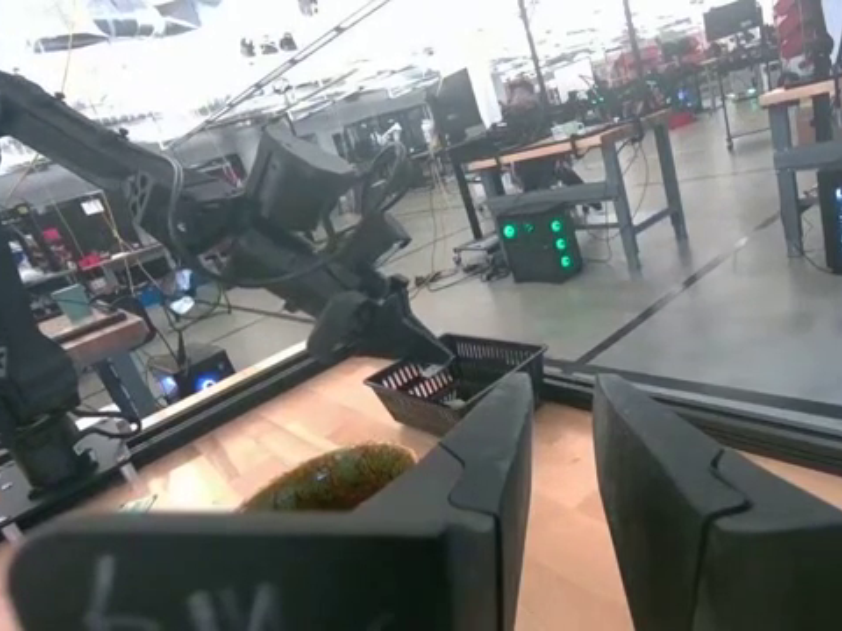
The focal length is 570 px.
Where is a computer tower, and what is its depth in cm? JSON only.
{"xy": [535, 226], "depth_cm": 382.3}
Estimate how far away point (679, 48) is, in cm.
367.9
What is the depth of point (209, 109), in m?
4.46
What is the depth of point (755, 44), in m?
3.41
